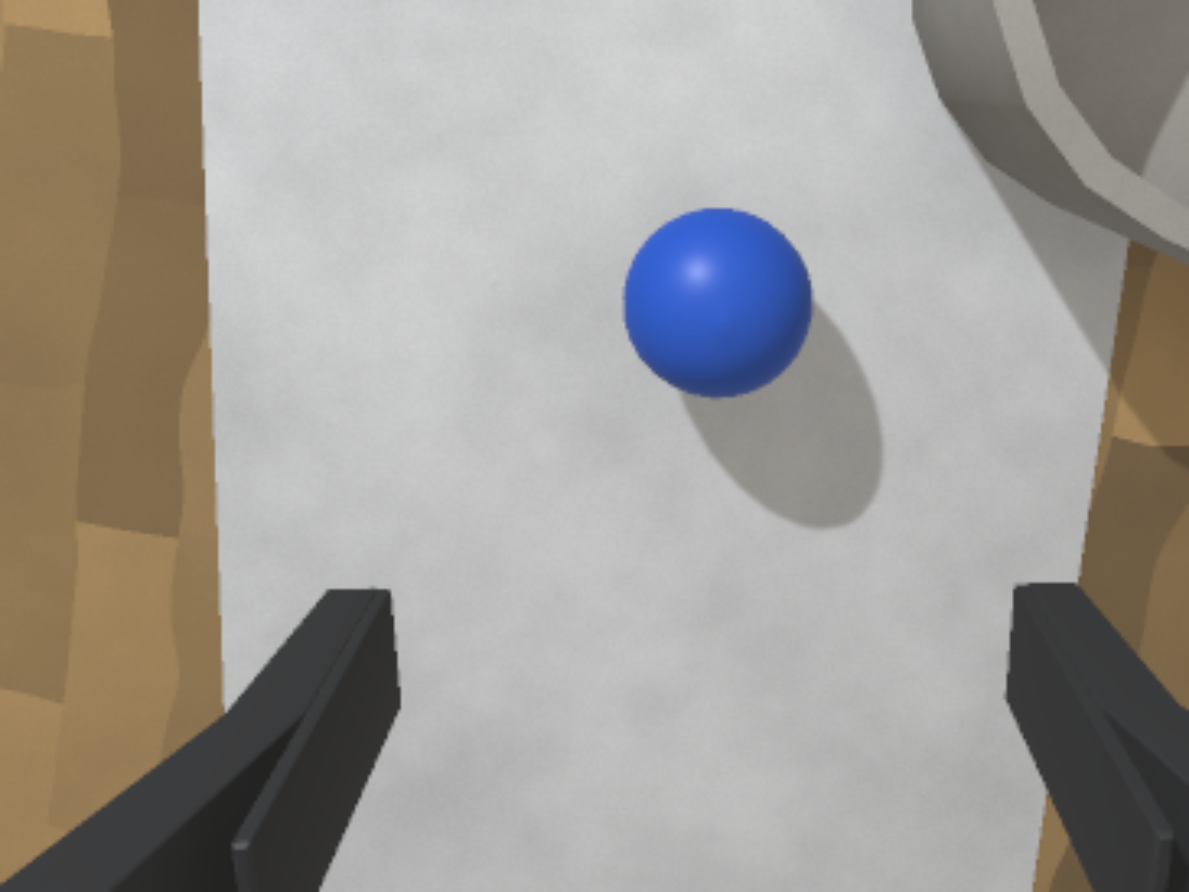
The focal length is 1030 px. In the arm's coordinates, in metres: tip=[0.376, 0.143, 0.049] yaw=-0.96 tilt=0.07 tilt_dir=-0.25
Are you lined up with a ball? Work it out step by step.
Ball: at (718, 304)
Spot straight below the gripper: (677, 387)
Gap right in the picture ≈ 0.008 m
Gap up in the picture ≈ 0.021 m
Picture right, in the arm's axes = (cos(yaw), sin(yaw)) = (cos(-0.96), sin(-0.96)) = (0.574, -0.819)
Picture up, in the arm's axes = (-sin(yaw), cos(yaw)) = (0.819, 0.574)
Move = gap right × picture right + gap up × picture up = 0.008 × (0.574, -0.819) + 0.021 × (0.819, 0.574) = (0.022, 0.006) m
Goal = tip + move = (0.376, 0.143) + (0.022, 0.006) = (0.398, 0.149) m
Distance to move = √(0.022² + 0.006²) = 0.023 m
Lined up (within 0.02 m)? 0.023 ≥ 0.02, so no
